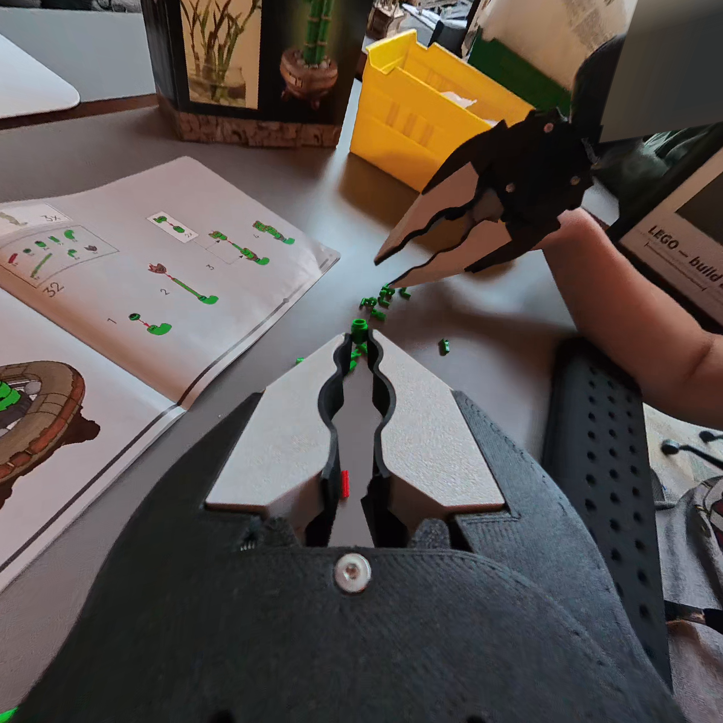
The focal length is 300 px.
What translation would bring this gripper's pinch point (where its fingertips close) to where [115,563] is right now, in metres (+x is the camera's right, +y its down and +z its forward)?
(-0.044, 0.051, -0.098)

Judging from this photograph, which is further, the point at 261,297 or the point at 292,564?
the point at 261,297

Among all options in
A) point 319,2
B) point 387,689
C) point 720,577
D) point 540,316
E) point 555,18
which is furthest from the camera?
point 555,18

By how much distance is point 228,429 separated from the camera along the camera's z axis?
0.272ft

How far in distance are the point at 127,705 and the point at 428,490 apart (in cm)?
5.4

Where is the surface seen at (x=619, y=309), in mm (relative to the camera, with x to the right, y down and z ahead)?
(257, -51, 301)

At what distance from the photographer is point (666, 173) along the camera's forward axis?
0.425 metres

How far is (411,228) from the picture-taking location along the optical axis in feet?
0.810

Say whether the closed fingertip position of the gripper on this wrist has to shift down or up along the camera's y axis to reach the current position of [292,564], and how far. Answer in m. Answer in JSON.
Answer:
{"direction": "down", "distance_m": 0.049}

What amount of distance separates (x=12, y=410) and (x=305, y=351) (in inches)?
6.15

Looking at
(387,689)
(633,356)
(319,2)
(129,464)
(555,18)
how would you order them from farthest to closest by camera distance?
(555,18) → (633,356) → (319,2) → (129,464) → (387,689)

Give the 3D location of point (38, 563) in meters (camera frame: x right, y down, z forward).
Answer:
(-0.139, 0.087, 0.131)

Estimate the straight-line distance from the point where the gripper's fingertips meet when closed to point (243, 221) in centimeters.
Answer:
19.7

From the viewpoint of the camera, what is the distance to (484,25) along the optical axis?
543 mm

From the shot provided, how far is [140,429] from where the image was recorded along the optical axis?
0.539 ft

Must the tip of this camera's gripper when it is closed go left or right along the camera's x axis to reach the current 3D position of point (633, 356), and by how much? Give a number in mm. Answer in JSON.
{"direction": "right", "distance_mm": 287}

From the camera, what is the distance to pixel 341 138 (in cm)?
41.8

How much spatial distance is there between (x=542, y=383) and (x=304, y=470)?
0.997ft

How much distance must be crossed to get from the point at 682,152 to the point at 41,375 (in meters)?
1.034

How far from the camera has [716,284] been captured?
42.0 cm

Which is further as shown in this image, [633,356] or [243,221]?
[633,356]

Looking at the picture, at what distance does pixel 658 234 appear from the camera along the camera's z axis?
1.487ft

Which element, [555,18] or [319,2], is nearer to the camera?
[319,2]

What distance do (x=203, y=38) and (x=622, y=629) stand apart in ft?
1.335

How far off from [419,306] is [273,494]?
0.854 feet

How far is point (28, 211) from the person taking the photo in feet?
0.647

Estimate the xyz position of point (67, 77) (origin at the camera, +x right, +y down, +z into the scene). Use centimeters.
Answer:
(-28.0, -27.1, 28.9)
